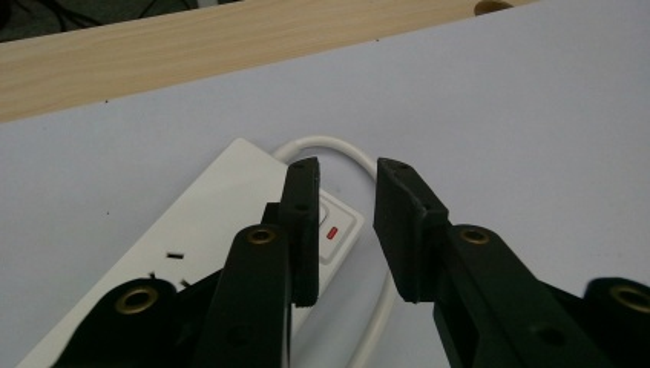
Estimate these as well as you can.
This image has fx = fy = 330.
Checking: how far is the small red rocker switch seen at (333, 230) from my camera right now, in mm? 164 millimeters
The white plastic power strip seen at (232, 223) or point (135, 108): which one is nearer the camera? the white plastic power strip seen at (232, 223)
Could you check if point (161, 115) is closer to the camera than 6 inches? no
